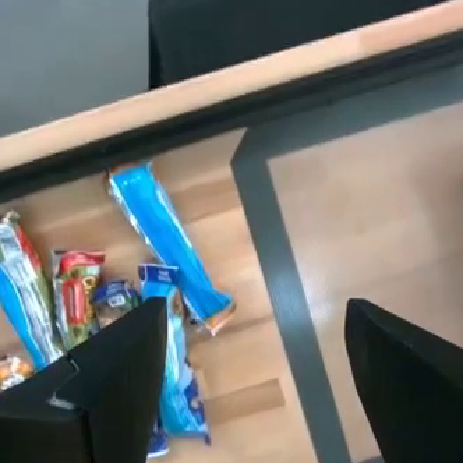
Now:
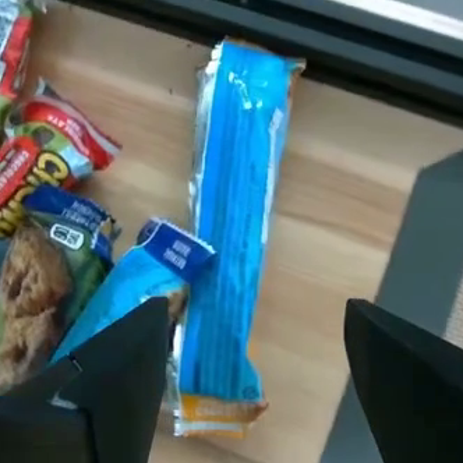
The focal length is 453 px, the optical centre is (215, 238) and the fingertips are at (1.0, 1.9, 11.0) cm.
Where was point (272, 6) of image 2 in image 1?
[118, 146]
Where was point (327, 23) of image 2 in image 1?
[147, 137]
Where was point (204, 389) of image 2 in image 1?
[210, 313]
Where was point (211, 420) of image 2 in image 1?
[221, 321]
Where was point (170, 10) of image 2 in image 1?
[74, 176]
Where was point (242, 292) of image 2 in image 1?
[196, 269]
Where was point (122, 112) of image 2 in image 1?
[89, 230]
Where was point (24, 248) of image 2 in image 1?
[105, 318]
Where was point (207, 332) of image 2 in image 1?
[196, 295]
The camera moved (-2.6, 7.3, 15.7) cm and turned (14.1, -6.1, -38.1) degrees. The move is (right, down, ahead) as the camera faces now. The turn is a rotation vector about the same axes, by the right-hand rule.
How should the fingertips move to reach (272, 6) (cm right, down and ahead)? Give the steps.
Match in image 1: (118, 146)
Lens distortion: small
Without the rotation = (118, 146) rotated by (-14.1, 6.1, 38.1) degrees = (205, 228)
Disparity in y = 228 - 6 = 222 px
Pixels from centre = 228 - 238 = -10 px
Depth = (focal length · move down - pixels from centre · move ahead) / disparity = (453 · 7.3 - (-10) · 15.7) / 222 = (3306.9 - (-157)) / 222 = 3463.9 / 222 = 15.6 cm
Right of the camera = (x - centre x) · depth / focal length = (272 - 215) · 15.6 / 453 = 2.0 cm
Down from the camera = (y - centre y) · depth / focal length = (6 - 238) · 15.6 / 453 = -8.0 cm
Offset = (right, down, depth) - fingertips = (2.0, -8.0, 15.6) - (1.0, 1.9, 11.0) = (1.0, -9.9, 4.6) cm
Would the fingertips close on that exact spot? no
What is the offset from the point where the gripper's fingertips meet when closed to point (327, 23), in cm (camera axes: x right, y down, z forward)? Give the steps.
Match in image 1: (147, 137)
Lens distortion: small
Without the rotation = (147, 137) rotated by (-14.1, 6.1, 38.1) degrees = (233, 238)
Disparity in y = 238 - 23 = 215 px
Pixels from centre = 238 - 238 = 0 px
Depth = (focal length · move down - pixels from centre · move ahead) / disparity = (453 · 7.3 - 0 · 15.7) / 215 = (3306.9 - 0) / 215 = 3306.9 / 215 = 15.4 cm
Right of the camera = (x - centre x) · depth / focal length = (327 - 215) · 15.4 / 453 = 3.8 cm
Down from the camera = (y - centre y) · depth / focal length = (23 - 238) · 15.4 / 453 = -7.3 cm
Offset = (right, down, depth) - fingertips = (3.8, -7.3, 15.4) - (1.0, 1.9, 11.0) = (2.8, -9.2, 4.4) cm
Would the fingertips close on that exact spot? no
